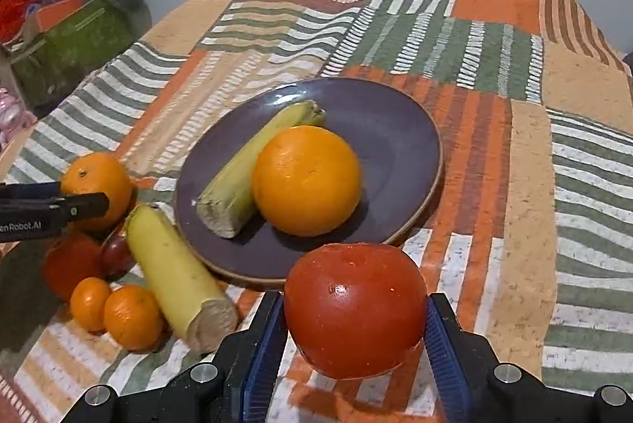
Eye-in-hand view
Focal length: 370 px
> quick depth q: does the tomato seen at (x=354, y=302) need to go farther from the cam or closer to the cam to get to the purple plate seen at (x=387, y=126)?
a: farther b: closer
a
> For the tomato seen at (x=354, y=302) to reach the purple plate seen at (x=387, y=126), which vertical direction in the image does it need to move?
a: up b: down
a
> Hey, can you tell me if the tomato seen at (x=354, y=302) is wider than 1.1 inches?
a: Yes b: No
a
